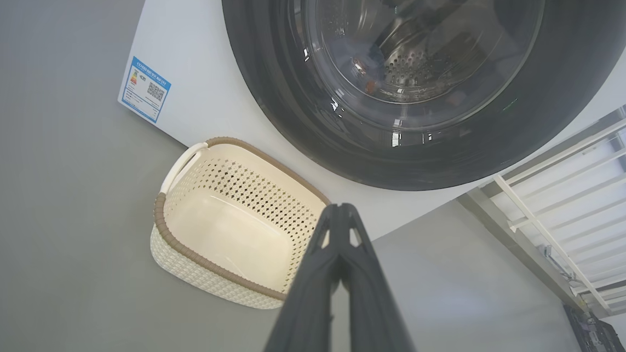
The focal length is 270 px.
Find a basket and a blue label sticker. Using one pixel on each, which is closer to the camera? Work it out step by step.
Basket: at (239, 208), depth ≈ 53.3 cm
Blue label sticker: at (146, 89), depth ≈ 43.2 cm
Compare the depths: 43.2 < 53.3
Closer to the camera: blue label sticker
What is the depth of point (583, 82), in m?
0.303
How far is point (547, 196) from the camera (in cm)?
145.1
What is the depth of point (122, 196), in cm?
40.6
